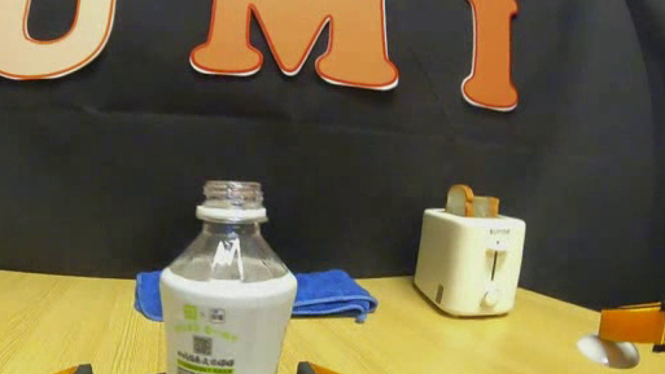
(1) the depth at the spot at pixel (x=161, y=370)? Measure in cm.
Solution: roughly 33.0 centimeters
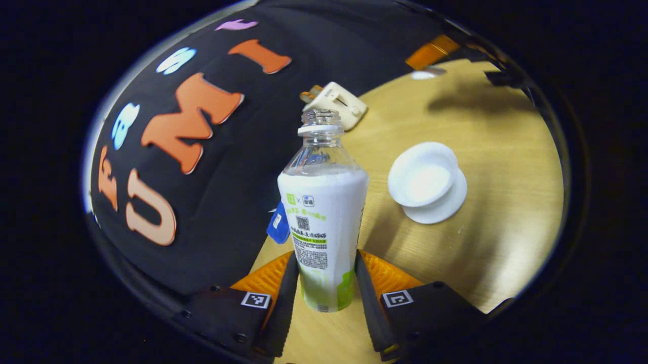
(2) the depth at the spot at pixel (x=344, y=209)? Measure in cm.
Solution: roughly 8.7 centimeters
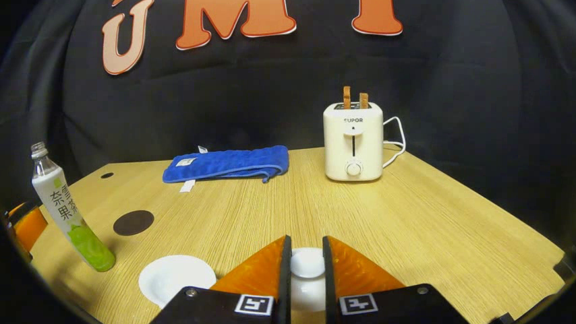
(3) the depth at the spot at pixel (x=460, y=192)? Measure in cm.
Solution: roughly 30.3 centimeters
